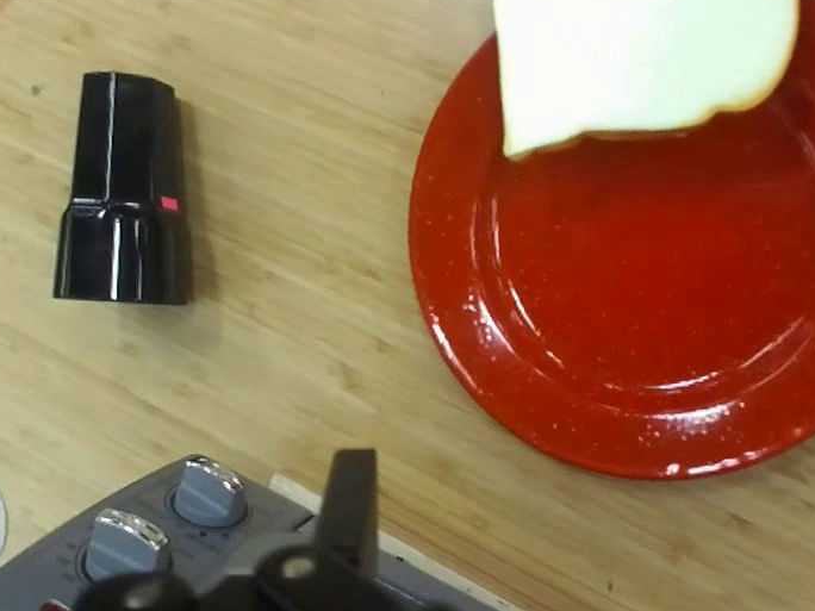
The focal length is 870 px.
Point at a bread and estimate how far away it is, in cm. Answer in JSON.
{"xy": [636, 29], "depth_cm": 38.8}
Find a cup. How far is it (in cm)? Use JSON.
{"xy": [122, 188], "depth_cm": 49.7}
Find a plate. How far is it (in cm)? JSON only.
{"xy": [673, 280], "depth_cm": 45.7}
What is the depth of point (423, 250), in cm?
48.5
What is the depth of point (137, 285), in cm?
50.4
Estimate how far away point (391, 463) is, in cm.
53.3
